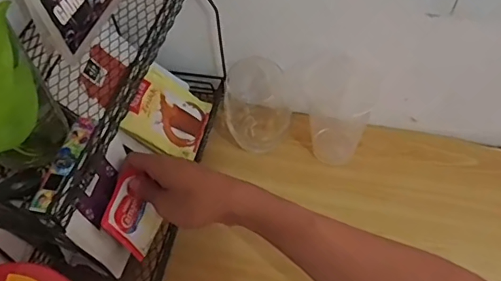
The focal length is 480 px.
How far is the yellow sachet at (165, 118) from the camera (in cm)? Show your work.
Edge pixels: (134, 98), (203, 133)
Real size: about 9.8 cm
Size in the image = sqrt((203 - 134)^2 + (133 - 98)^2) = 77 px
Depth = focal length * real size / size in the image = 480 * 9.8 / 77 = 61.1 cm
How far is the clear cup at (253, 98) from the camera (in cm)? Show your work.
Edge pixels: (257, 56), (257, 152)
Real size: about 12.3 cm
Size in the image = 152 - 56 = 96 px
Depth = focal length * real size / size in the image = 480 * 12.3 / 96 = 61.5 cm
